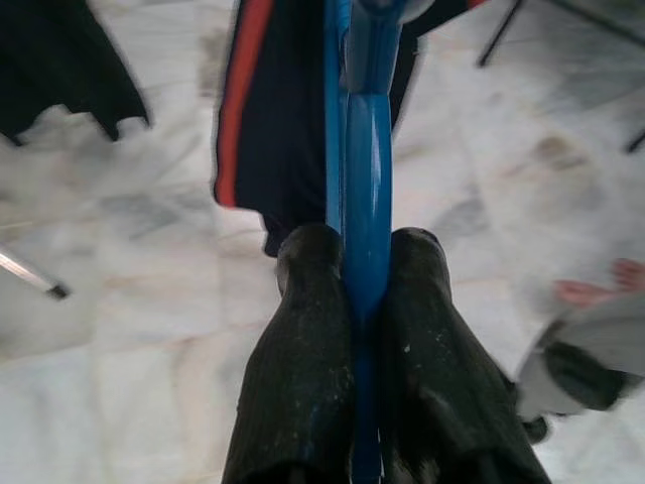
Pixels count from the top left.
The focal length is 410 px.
Q1. What's the range from the camera to the blue bar near (363, 172)? Tell me briefly.
A1. 0.078 m.

Q2. How far is it from the blue bar near (363, 172) over to the surface at (171, 309)? Tell me briefly.
A2. 0.831 m or so.

Q3. the depth at the surface at (21, 239)? Answer in a sentence.
A3. It's about 0.883 m away.

Q4. distance camera the surface at (386, 147)
Tell me briefly.
A4. Looks like 0.080 m.

Q5. Can you tell how far the surface at (369, 206) is from the camera? Tell me briefly.
A5. Around 0.077 m.

Q6. Which one is more distant from the lens: the surface at (171, 309) or the surface at (460, 124)? Answer in a sentence.
A6. My answer is the surface at (460, 124).

Q7. With the surface at (349, 394) as zero, what's the depth of the surface at (533, 361)? Tell me briefly.
A7. 0.382 m farther.

